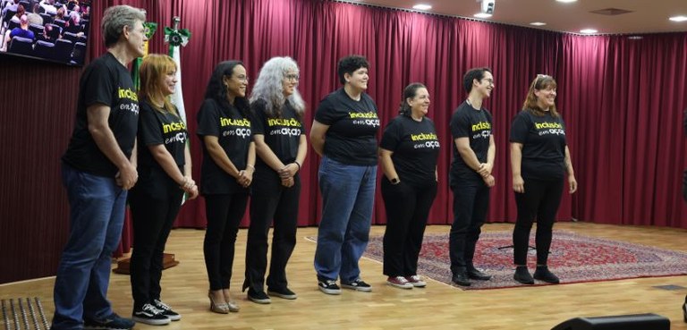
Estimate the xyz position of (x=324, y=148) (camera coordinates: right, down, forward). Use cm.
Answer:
(-12, -10, 447)

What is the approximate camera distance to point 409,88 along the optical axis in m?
4.71

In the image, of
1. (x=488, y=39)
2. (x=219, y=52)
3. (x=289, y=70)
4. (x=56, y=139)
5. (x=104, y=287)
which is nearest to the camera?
(x=104, y=287)

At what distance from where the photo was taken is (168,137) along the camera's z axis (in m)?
3.55

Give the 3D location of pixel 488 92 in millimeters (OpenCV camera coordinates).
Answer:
(997, -497, 5027)

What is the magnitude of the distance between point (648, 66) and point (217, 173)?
7.60 m

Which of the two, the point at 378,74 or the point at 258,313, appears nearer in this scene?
the point at 258,313

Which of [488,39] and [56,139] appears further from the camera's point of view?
[488,39]

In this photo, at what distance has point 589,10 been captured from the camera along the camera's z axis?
831cm

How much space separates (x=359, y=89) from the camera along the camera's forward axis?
4.48 metres

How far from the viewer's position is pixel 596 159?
32.8ft

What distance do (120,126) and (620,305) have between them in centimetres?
312

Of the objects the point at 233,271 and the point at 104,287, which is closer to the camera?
the point at 104,287

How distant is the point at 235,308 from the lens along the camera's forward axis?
3.91m

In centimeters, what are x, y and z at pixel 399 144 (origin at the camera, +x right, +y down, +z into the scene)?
(36, -13, 466)

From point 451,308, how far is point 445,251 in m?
2.22

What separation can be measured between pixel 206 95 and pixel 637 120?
294 inches

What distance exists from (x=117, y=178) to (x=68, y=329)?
662mm

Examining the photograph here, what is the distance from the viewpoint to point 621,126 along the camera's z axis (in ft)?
32.1

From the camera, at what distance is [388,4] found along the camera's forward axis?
27.8 feet

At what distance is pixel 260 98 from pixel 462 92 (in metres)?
5.51

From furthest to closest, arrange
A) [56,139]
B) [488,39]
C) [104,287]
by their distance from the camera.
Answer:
1. [488,39]
2. [56,139]
3. [104,287]

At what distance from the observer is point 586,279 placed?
5.27m
